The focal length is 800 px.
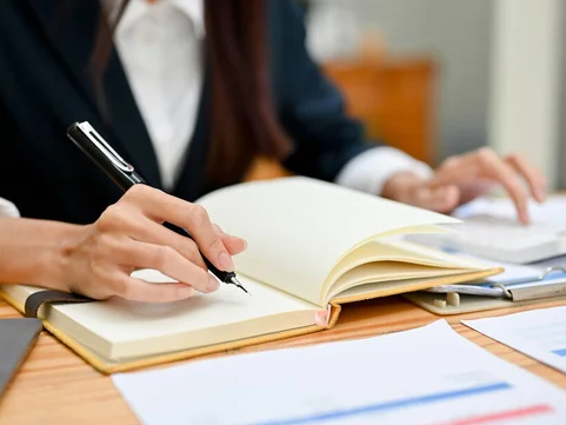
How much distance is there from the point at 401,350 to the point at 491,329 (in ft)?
0.29

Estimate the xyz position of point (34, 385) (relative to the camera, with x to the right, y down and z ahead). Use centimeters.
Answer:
(-15, 11, 50)

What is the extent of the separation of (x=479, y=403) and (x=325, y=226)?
25 centimetres

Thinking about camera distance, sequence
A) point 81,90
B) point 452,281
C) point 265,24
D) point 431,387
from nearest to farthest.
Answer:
1. point 431,387
2. point 452,281
3. point 81,90
4. point 265,24

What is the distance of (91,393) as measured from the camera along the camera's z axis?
482 mm

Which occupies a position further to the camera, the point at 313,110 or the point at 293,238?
the point at 313,110

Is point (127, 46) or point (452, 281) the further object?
point (127, 46)

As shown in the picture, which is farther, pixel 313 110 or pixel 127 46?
pixel 313 110

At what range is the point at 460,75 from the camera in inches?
160

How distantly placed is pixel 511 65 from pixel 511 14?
170mm

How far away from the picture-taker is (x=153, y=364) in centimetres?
52

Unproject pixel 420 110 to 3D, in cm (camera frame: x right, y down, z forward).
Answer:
(60, -45, 353)

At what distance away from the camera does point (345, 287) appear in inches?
24.5

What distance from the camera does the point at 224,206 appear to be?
800 mm

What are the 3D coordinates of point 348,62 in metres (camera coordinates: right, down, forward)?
(0.27, -0.62, 3.34)

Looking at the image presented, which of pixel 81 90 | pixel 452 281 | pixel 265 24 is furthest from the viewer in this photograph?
pixel 265 24

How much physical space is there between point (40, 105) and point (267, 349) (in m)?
0.56

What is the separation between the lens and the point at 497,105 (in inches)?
116

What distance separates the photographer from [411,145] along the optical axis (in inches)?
140

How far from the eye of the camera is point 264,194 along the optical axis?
2.62 feet

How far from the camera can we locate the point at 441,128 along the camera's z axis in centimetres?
413

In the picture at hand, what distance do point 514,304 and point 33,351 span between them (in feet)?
1.25

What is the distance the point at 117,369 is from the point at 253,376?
0.09m
